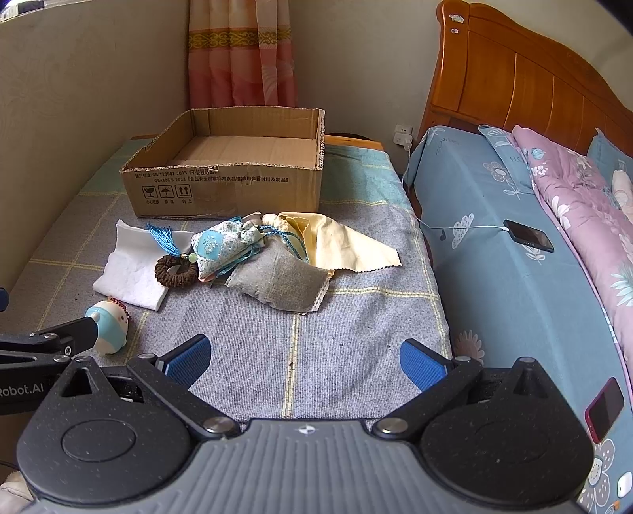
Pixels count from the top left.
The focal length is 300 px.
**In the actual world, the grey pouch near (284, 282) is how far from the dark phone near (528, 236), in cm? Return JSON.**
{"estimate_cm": 67.0}

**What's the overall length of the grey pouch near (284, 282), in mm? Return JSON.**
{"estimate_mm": 84}

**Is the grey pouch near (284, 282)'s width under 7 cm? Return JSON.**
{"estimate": true}

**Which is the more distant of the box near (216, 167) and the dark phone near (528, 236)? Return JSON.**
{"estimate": "dark phone"}

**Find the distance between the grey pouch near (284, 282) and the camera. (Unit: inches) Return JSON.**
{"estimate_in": 10.9}

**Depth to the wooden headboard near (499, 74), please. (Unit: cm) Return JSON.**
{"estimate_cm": 83.9}

